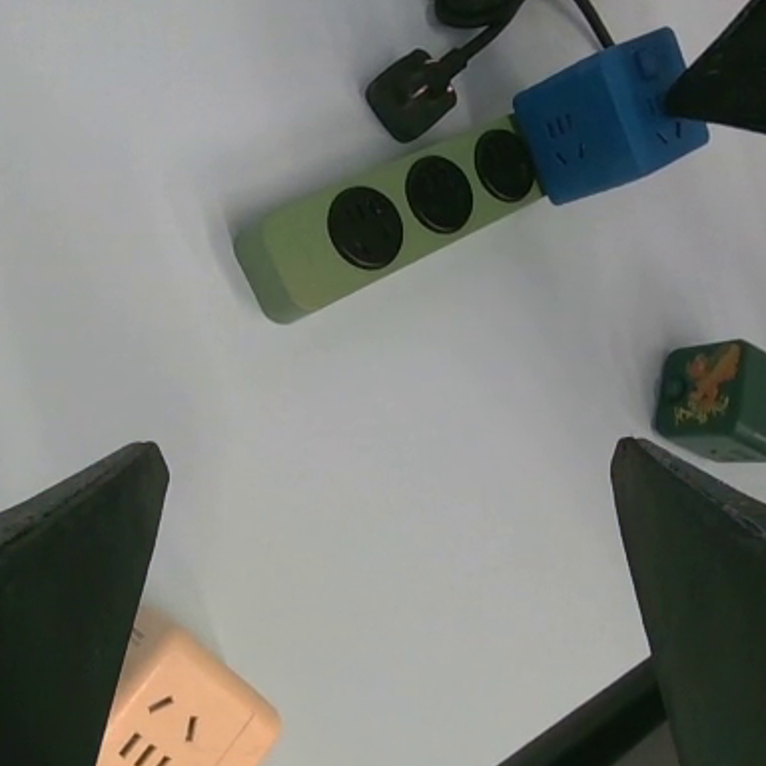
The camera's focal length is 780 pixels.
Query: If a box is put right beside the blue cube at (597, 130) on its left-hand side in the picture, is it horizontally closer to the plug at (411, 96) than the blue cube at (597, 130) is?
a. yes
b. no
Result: a
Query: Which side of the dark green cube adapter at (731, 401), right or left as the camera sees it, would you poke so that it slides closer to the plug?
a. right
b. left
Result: a
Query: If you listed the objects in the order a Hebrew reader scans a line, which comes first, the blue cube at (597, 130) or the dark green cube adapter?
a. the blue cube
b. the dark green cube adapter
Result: b
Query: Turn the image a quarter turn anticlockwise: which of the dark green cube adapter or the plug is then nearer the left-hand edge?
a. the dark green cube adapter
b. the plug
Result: b
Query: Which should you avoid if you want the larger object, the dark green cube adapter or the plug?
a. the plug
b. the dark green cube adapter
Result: a
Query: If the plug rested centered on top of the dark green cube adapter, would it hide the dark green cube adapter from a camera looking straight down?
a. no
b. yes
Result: a
